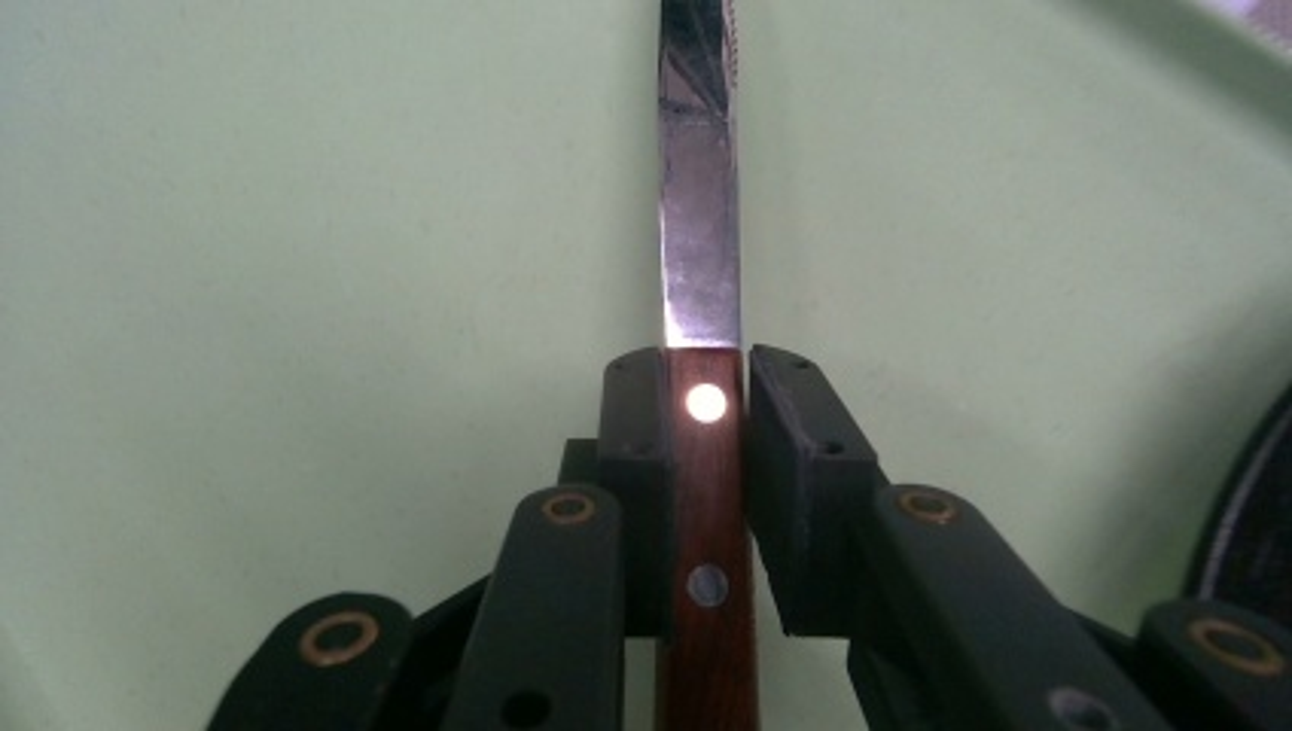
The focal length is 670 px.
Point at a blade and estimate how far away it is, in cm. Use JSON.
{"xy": [696, 31], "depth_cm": 10.9}
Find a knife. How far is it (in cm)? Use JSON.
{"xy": [705, 680], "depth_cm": 8.4}
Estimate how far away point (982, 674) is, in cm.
4.9
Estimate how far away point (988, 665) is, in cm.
5.0
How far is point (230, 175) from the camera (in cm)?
15.2
